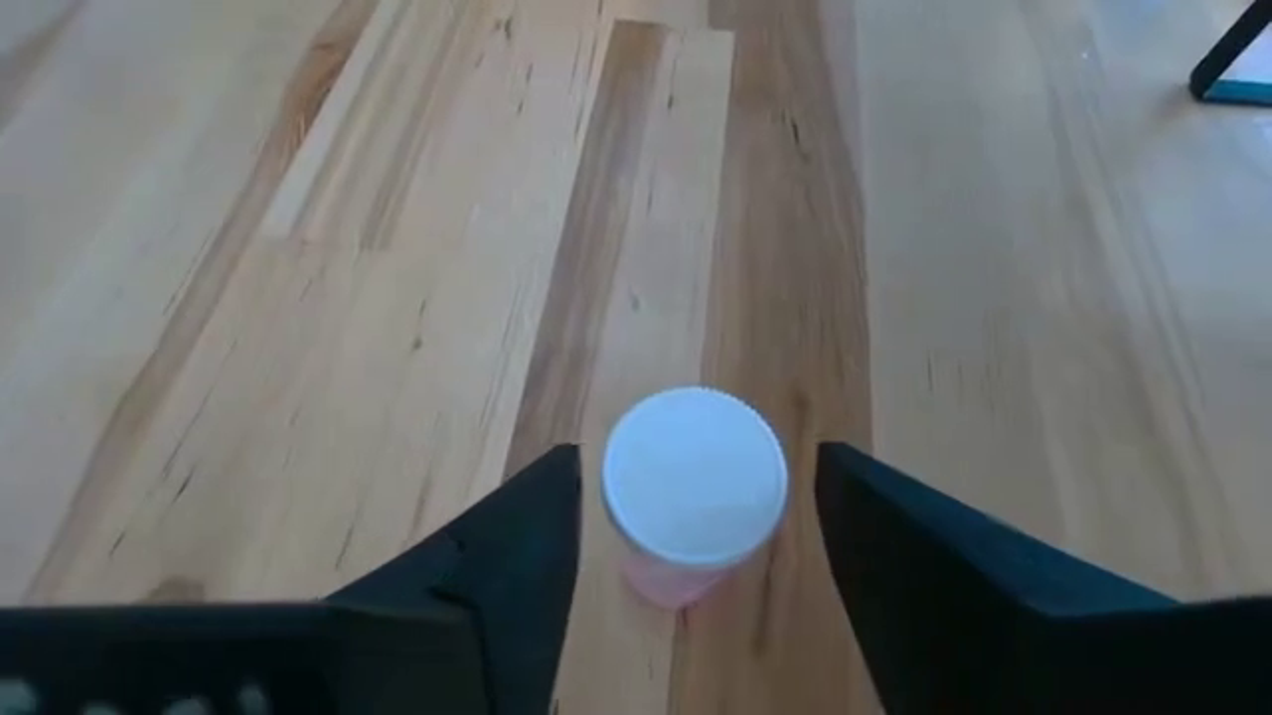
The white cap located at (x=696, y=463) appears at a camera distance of 9cm.
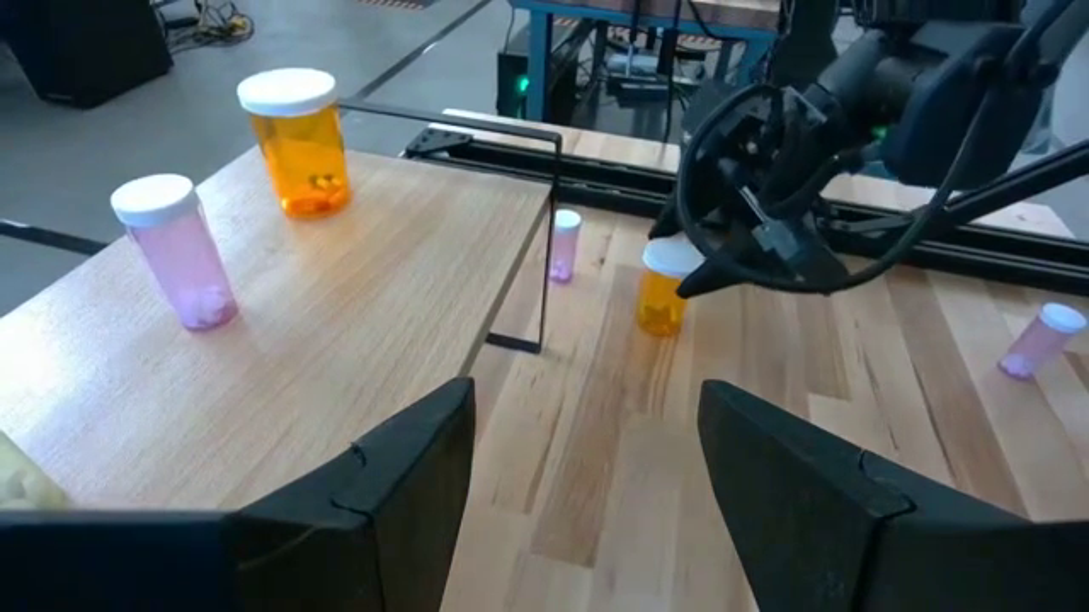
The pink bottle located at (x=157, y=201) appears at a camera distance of 20cm.
